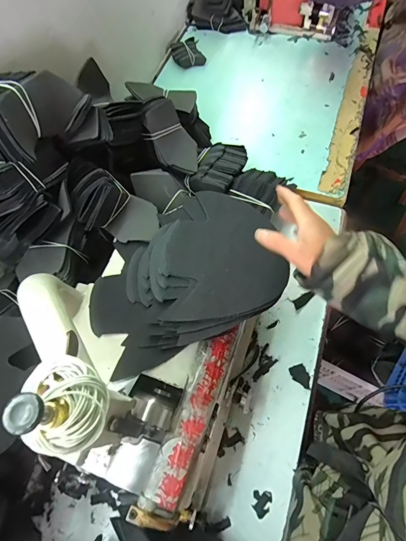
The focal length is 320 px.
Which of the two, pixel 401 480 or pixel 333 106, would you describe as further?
pixel 333 106

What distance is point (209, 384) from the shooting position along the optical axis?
16.13 inches

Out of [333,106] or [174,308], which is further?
[333,106]

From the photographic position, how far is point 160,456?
37.9cm

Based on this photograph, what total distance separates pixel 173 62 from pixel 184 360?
0.826 m

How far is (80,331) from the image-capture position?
44.5 cm

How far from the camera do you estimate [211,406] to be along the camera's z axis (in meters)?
0.405

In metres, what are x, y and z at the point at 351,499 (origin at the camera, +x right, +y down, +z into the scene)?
(0.159, 0.245, 0.343)

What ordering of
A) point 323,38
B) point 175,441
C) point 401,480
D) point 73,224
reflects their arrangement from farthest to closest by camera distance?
1. point 323,38
2. point 73,224
3. point 175,441
4. point 401,480

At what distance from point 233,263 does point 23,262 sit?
322 millimetres

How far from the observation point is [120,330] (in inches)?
17.37

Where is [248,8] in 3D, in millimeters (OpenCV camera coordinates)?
(130, -758, 900)

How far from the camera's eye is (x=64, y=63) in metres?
0.602

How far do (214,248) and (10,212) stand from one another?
274mm

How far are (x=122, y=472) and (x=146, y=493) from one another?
0.118 ft

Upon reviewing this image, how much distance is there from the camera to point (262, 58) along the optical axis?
2.802ft

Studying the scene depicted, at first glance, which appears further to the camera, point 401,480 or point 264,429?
point 264,429

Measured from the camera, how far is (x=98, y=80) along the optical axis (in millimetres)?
533

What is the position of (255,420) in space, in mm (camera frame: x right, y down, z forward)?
(84, 242, 518)

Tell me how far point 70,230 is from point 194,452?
35.1cm

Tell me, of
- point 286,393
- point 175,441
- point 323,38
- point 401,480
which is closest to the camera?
point 401,480

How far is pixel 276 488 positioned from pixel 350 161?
25.48 inches

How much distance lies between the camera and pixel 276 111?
769 mm
